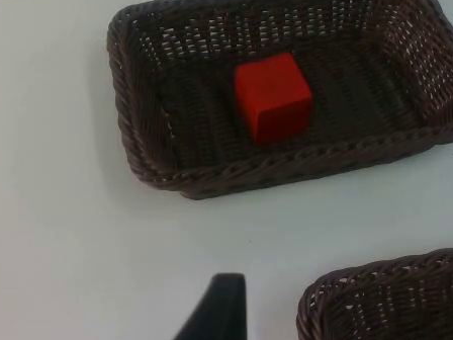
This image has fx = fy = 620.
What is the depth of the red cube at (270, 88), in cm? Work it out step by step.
True size ≈ 6.8 cm
Edge pixels: (263, 60), (285, 138)
Size in the image = √((285 - 263)² + (138 - 60)²) = 81 px
Distance from the camera = focal length × true size / size in the image = 620 × 6.8 / 81 = 52.0 cm
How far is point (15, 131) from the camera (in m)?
0.54
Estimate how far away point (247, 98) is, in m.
0.50
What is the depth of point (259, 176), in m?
0.46
